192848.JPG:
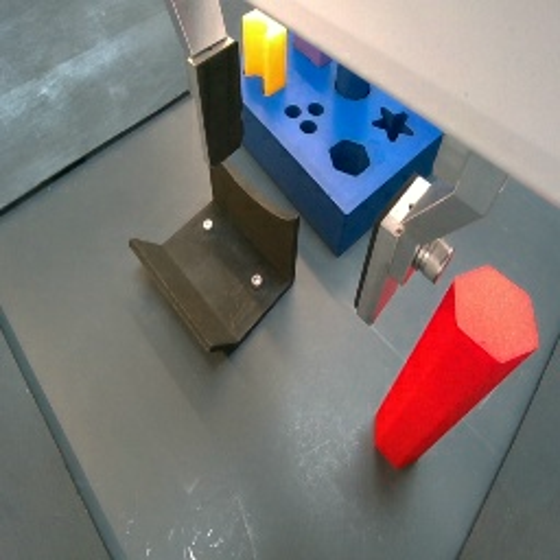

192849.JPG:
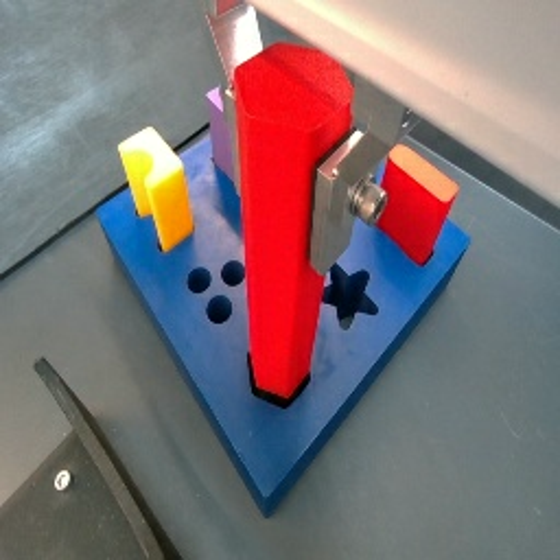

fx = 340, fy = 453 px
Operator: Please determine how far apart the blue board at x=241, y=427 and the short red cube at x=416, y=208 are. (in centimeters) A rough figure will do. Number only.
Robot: 17
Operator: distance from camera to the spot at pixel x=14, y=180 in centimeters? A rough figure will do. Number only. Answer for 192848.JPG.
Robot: 38
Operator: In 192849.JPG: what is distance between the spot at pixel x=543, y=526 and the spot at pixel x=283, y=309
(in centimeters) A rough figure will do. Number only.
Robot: 23
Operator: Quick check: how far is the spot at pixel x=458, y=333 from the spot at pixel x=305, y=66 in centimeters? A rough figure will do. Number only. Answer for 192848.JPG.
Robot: 35
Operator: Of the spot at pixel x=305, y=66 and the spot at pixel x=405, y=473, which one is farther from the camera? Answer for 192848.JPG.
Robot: spot at pixel x=305, y=66
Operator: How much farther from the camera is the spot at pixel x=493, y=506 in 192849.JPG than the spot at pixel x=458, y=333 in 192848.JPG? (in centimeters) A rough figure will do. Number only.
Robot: 8
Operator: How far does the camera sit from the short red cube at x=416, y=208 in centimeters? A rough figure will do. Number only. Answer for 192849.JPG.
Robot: 25
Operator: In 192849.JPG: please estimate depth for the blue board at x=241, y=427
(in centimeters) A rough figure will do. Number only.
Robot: 21
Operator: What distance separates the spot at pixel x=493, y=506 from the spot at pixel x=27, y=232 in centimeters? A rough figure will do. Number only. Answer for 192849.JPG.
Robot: 43
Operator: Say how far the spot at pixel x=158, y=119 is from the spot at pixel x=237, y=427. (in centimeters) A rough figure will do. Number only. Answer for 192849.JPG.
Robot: 30
